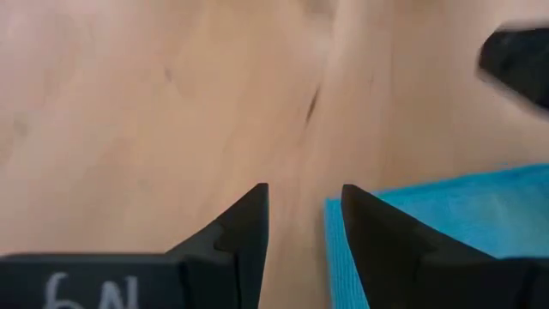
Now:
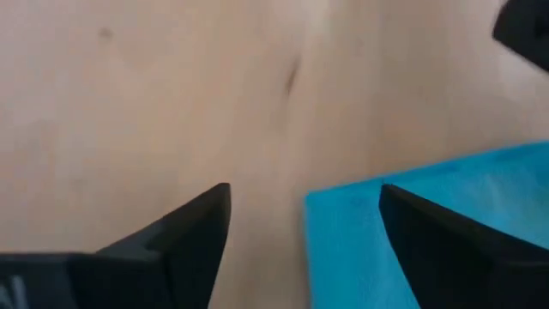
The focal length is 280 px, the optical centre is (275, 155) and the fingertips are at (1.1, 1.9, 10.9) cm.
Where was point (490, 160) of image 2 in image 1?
[496, 180]
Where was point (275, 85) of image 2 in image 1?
[298, 112]
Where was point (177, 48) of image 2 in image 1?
[224, 84]
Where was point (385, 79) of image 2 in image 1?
[395, 109]
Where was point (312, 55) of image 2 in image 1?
[330, 89]
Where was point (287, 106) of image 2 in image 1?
[308, 128]
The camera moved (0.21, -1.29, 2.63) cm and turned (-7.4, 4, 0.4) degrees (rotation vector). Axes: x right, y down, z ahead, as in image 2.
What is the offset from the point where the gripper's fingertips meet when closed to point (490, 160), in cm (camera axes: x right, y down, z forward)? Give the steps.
Same point in image 1: (496, 180)
Lens distortion: small
With the camera's turn undone = (496, 180) rotated by (7.4, -4, -0.4) degrees = (465, 142)
Disparity in x = 465 − 490 = -25 px
Pixels from centre = 465 − 275 = 190 px
Depth = (focal length × move right − pixels from centre × move ahead) / disparity = (280 × 0.21 − 190 × 2.63) / (-25) = (58.8 − 499.7) / (-25) = -440.9 / (-25) = 17.6 cm
Right of the camera ≈ 13.7 cm
Down from the camera ≈ 0.4 cm
Offset = (right, down, depth) − fingertips = (13.7, 0.4, 17.6) − (1.1, 1.9, 10.9) = (12.6, -1.5, 6.7) cm
Between the fingers? no
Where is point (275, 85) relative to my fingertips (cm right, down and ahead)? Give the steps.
Same point in image 1: (298, 112)
Lens distortion: small
With the camera's turn undone = (298, 112) rotated by (7.4, -4, -0.4) degrees = (278, 74)
Disparity in y = 74 − 85 = -11 px
Pixels from centre = 74 − 155 = -81 px
Depth = (focal length × move down − pixels from centre × move ahead) / disparity = (280 × (-1.29) − (-81) × 2.63) / (-11) = (-361.2 − (-213.03)) / (-11) = -148.17 / (-11) = 13.5 cm
Right of the camera = (x − centre x) × depth / focal length = (275 − 275) × 13.5 / 280 = 0.0 cm
Down from the camera = (y − centre y) × depth / focal length = (85 − 155) × 13.5 / 280 = -3.4 cm
Offset = (right, down, depth) − fingertips = (0.0, -3.4, 13.5) − (1.1, 1.9, 10.9) = (-1.1, -5.3, 2.6) cm
Between the fingers? no
